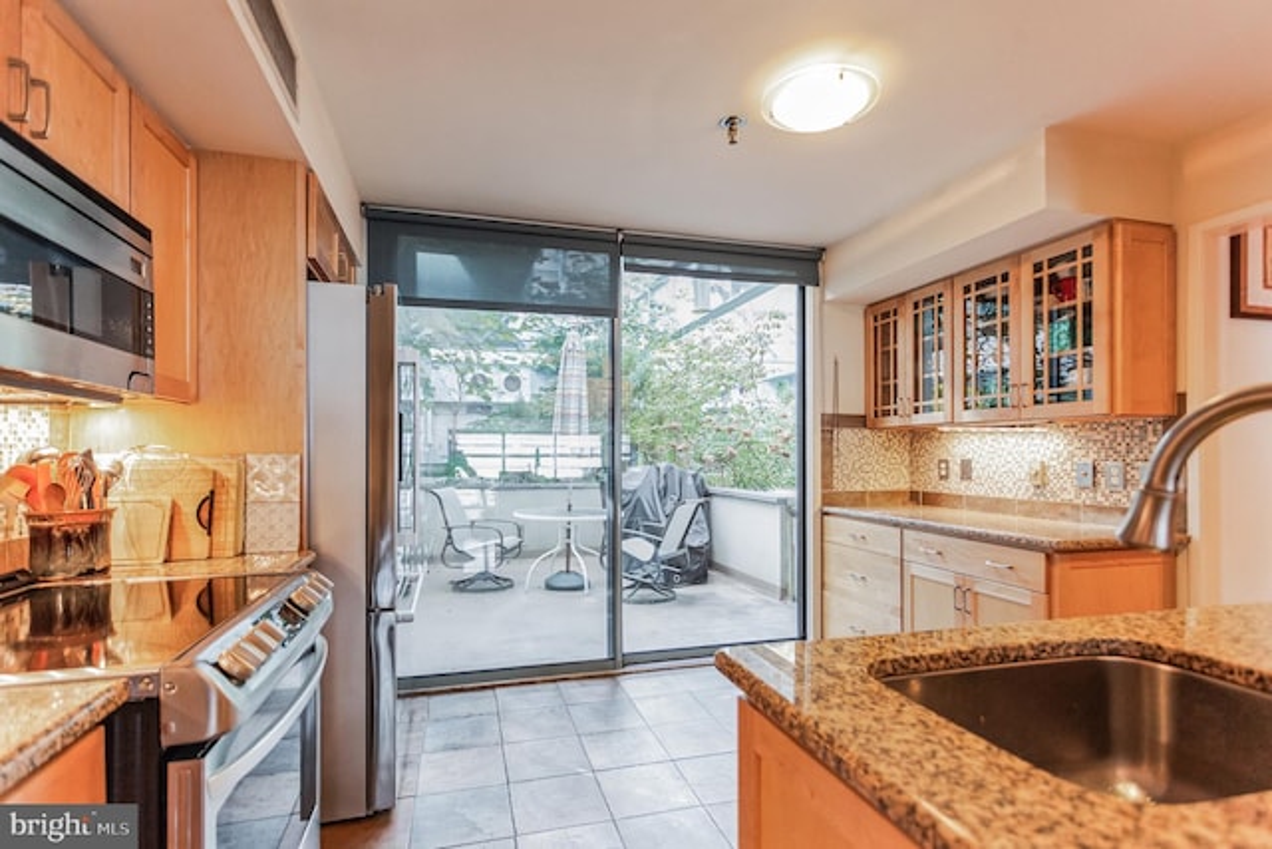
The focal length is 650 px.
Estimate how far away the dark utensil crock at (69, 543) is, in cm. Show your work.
Edges: (28, 543), (111, 543)
Physical size ≈ 21.2 cm
Size in pixels = 111 − 28 = 83 px
Depth = focal length × physical size ÷ size in pixels = 650 × 21.2 ÷ 83 = 166.0 cm
